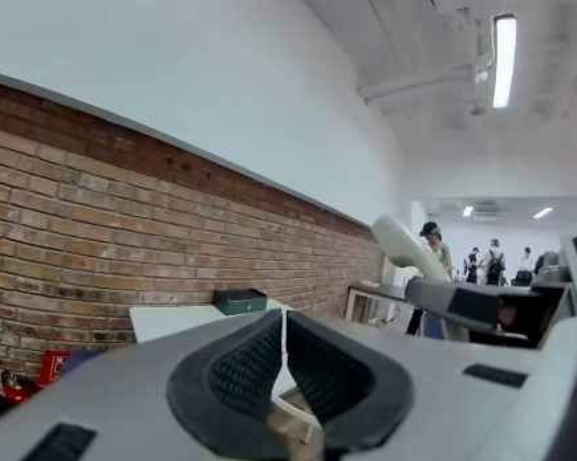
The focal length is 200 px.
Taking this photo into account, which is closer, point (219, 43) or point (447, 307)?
point (447, 307)

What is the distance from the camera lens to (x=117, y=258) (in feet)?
2.07

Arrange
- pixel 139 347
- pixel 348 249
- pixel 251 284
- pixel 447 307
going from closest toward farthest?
pixel 139 347 → pixel 447 307 → pixel 251 284 → pixel 348 249

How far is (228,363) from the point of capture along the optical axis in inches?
2.74

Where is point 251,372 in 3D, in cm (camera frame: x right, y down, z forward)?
(-1.6, 6.5, 8.1)

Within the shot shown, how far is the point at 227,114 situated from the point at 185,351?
94.0 cm

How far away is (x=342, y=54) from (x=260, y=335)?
248.1 cm

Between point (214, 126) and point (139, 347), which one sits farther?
point (214, 126)

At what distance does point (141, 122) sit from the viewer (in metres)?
0.54

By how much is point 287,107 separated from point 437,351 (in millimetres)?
1267

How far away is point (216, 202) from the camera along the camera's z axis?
3.098 ft

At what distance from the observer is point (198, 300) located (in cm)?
90.3

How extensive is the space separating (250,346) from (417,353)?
0.222ft

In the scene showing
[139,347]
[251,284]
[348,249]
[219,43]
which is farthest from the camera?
[348,249]

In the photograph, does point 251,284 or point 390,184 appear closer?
point 251,284

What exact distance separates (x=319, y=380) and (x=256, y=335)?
36 millimetres

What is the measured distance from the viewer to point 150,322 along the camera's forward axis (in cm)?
62.3

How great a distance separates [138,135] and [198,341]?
0.91 m

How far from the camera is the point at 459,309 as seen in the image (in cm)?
11.0

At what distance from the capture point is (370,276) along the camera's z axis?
2.70 m

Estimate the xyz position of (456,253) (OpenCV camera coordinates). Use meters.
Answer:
(4.059, 0.638, 4.041)

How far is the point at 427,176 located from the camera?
9.761ft

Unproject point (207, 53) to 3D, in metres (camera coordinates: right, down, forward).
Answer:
(-0.362, -0.784, 0.656)
